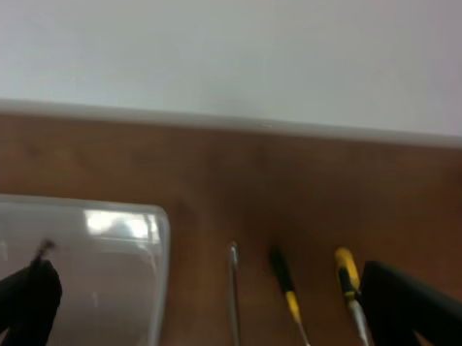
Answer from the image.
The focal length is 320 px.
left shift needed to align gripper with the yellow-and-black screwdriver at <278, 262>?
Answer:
No
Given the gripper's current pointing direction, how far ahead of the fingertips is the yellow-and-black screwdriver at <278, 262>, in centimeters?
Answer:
29.8
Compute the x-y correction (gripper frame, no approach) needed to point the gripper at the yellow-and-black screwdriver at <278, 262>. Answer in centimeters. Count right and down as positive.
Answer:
(10.4, 24.8)
